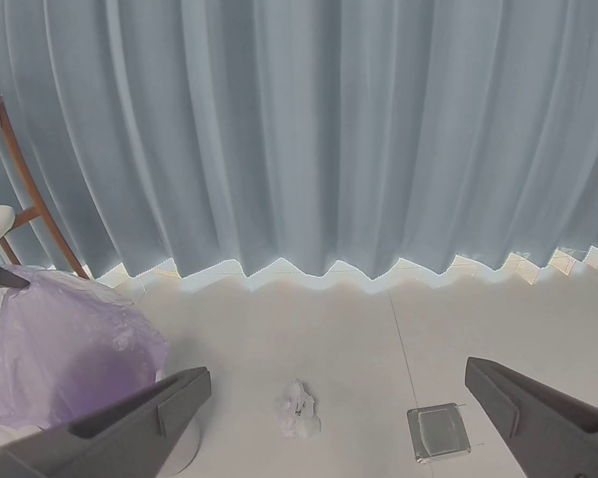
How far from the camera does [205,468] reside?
458 mm

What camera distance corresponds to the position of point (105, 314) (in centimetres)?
36.3

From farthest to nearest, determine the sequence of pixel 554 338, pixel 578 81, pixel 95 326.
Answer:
pixel 554 338 → pixel 578 81 → pixel 95 326

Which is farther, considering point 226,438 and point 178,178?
point 178,178

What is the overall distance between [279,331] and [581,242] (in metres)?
1.08

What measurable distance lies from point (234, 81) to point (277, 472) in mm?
817

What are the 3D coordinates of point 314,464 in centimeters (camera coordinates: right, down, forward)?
(1.6, 43.7, 45.2)

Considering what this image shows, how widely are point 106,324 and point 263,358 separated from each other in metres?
0.40

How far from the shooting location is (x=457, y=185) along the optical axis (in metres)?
0.65

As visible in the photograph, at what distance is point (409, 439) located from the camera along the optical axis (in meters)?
0.46

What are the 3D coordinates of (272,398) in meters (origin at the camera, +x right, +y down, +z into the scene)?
(-0.067, 0.357, 0.580)

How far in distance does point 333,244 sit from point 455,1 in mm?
706

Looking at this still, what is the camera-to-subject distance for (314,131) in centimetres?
59.1

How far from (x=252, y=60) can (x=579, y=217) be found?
3.579 ft

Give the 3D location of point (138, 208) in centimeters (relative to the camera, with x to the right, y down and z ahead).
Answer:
(-50.7, -9.3, 82.7)

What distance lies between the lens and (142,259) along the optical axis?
898 mm

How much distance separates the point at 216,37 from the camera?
19.63 inches

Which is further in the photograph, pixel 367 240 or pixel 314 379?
pixel 367 240

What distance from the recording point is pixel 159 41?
541mm

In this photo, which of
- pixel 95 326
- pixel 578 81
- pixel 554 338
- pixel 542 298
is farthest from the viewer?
pixel 542 298

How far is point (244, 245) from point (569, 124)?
0.97m

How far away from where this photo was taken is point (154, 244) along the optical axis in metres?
0.91
